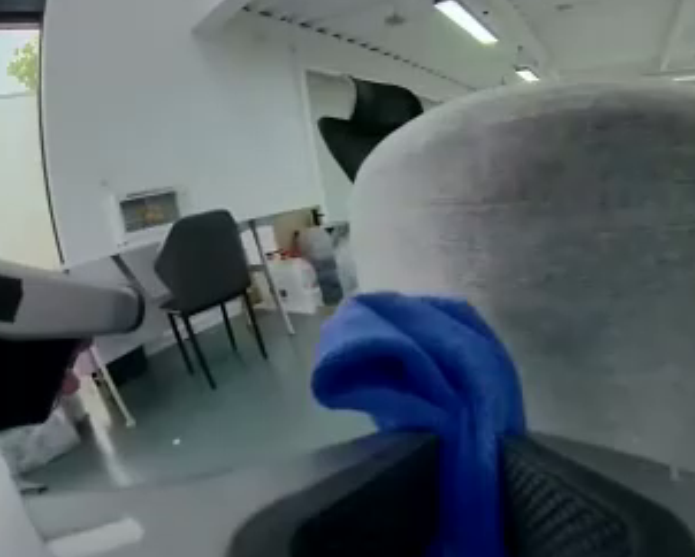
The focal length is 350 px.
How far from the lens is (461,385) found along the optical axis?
10.0 centimetres

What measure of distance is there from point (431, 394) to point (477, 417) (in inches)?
0.62

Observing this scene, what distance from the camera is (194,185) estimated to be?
2906mm

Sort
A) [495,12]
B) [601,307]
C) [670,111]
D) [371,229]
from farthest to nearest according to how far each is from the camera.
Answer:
[495,12]
[371,229]
[601,307]
[670,111]

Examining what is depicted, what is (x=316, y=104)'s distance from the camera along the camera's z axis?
3662mm

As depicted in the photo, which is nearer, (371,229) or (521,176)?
(521,176)

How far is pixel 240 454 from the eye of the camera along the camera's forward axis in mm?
1267

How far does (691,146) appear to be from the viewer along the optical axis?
0.275 feet

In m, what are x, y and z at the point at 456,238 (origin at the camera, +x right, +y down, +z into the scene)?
(0.048, -0.018, 0.151)

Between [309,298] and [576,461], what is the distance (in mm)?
2856

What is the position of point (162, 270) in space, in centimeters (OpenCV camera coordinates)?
(-82.8, -3.0, 158.4)

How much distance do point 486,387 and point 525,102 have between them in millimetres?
108

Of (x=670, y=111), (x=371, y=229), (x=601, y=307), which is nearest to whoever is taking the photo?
(x=670, y=111)

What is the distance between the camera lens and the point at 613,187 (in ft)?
0.34

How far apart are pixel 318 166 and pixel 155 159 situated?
64.18 inches

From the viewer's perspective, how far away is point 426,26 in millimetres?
3352

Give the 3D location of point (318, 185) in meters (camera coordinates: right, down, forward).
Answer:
(-0.331, -0.985, 3.765)

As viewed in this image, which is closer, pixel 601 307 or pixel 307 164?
pixel 601 307

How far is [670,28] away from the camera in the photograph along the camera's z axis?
7.837 feet

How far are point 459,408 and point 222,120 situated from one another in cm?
339.9

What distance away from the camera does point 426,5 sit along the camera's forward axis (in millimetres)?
2863

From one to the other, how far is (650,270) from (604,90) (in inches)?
3.08

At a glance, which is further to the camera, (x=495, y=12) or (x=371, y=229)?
(x=495, y=12)
